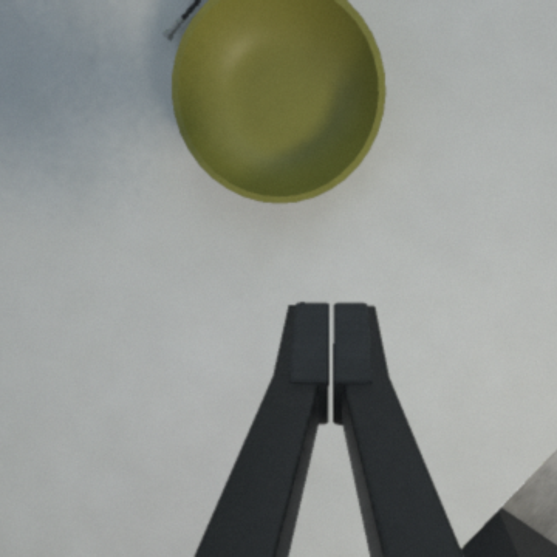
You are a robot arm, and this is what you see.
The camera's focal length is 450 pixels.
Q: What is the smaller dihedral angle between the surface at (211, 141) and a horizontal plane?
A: About 53 deg
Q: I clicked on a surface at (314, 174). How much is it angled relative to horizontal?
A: About 51 deg
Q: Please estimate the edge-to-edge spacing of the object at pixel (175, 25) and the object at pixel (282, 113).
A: About 0.021 m
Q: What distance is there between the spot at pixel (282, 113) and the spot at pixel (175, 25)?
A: About 0.062 m
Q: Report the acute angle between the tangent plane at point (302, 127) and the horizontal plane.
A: About 0 deg
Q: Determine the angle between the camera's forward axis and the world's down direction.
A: About 15 deg
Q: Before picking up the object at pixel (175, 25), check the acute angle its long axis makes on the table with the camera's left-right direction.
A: About 44 deg
